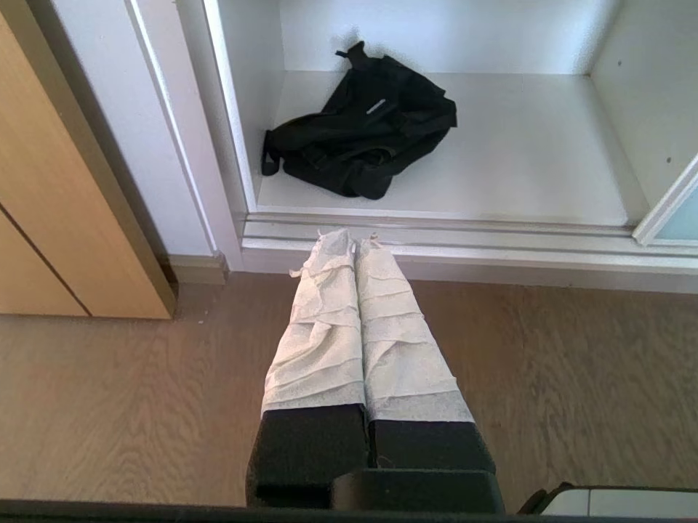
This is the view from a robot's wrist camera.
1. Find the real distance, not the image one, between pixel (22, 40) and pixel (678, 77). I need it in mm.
About 994 mm
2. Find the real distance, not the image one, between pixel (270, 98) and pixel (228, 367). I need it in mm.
About 598 mm
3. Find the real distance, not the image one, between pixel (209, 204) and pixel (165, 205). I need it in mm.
About 73 mm
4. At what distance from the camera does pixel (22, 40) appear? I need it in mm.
About 418 mm
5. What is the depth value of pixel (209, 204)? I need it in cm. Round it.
About 77 cm
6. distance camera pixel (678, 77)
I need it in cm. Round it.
About 87 cm
